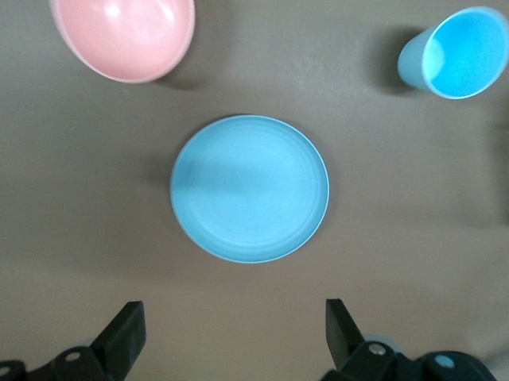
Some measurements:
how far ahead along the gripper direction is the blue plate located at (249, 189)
~25.1cm
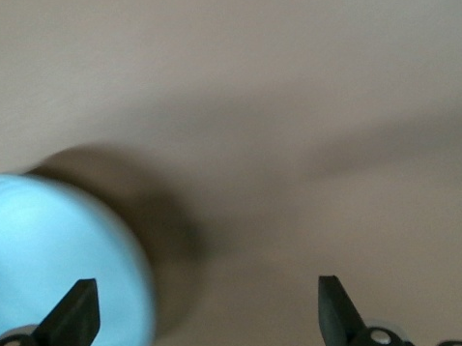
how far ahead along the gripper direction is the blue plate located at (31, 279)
~15.8cm
